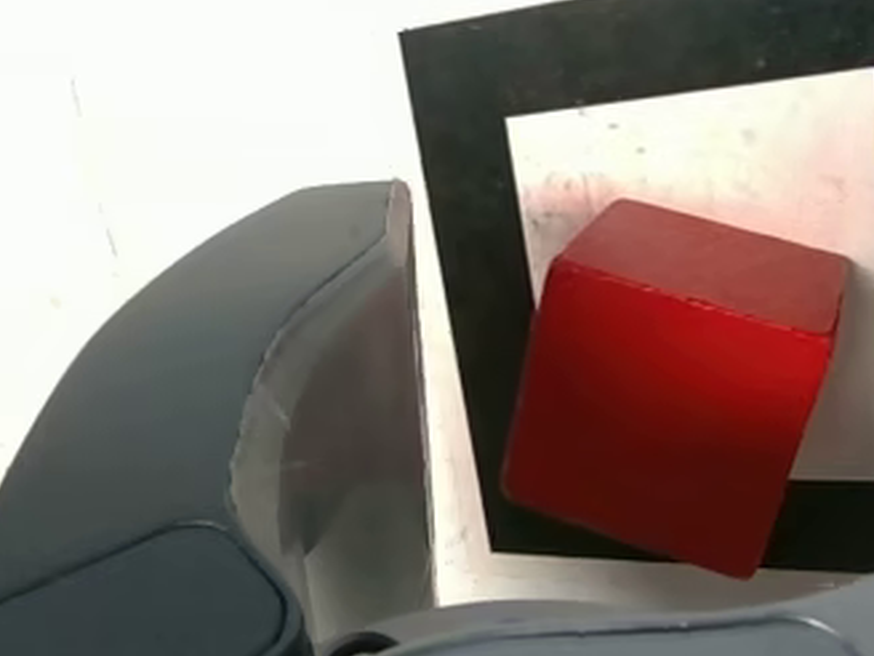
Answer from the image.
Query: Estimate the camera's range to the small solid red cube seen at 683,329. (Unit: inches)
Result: 5.7 inches
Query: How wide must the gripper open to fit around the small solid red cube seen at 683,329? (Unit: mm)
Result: 40 millimeters
